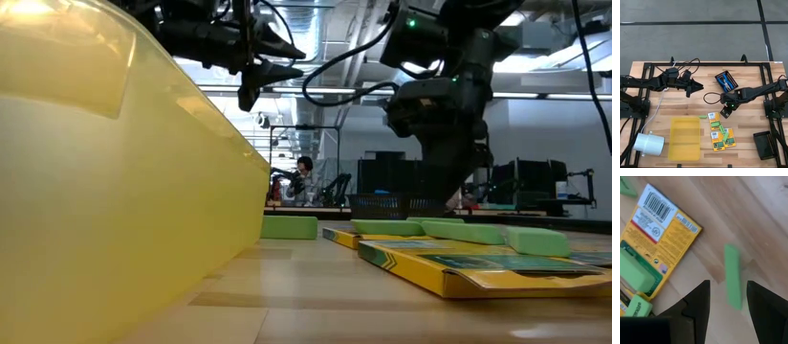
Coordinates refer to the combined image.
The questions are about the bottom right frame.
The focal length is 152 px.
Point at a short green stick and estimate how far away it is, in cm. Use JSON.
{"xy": [733, 276], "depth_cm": 14.1}
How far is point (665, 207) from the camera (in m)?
0.145
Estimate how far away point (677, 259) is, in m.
0.151
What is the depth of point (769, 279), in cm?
13.9
